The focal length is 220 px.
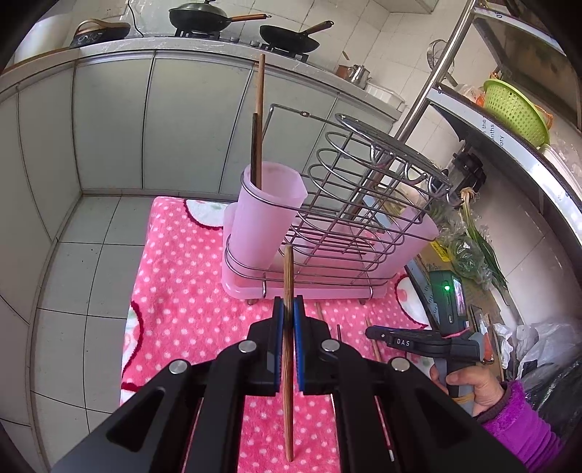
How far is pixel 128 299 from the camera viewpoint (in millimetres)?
627

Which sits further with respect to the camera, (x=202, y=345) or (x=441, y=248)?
(x=441, y=248)

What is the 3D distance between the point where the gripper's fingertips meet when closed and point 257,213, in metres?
0.095

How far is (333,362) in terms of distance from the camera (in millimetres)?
75

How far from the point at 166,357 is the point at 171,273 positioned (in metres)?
0.112

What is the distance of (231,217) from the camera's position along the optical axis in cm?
33.4

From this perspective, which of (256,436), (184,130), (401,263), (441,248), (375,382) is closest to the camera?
(375,382)

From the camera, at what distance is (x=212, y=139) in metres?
0.846

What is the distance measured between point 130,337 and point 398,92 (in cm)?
143.7

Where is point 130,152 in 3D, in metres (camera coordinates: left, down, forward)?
(0.700, -0.417, 0.744)

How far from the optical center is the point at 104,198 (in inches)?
33.26

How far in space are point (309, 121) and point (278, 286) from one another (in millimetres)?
876

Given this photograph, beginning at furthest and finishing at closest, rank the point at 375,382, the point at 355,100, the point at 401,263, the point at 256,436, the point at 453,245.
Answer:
the point at 355,100 > the point at 453,245 > the point at 401,263 > the point at 256,436 > the point at 375,382

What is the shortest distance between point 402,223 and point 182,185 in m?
1.010

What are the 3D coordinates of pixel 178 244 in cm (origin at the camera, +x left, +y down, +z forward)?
(16.0, -0.3, 29.6)

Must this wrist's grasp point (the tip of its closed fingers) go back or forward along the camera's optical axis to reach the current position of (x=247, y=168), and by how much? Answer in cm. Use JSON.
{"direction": "forward", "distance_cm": 6.6}

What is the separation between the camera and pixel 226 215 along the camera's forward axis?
0.337 meters

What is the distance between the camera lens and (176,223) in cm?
31.3

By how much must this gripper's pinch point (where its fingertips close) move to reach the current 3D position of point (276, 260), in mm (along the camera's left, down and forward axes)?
(16, -17, 174)

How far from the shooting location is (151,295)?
233 mm

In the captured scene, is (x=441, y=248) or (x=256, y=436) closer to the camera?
(x=256, y=436)

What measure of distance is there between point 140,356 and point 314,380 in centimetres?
21.6

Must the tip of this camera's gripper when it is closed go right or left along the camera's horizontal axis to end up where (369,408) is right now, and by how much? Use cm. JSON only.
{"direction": "right", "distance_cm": 2.4}

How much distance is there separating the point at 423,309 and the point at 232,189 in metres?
0.993

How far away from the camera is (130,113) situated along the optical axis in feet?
2.010

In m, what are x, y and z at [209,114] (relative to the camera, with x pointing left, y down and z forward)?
(0.323, -0.538, 0.752)

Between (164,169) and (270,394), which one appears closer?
(270,394)
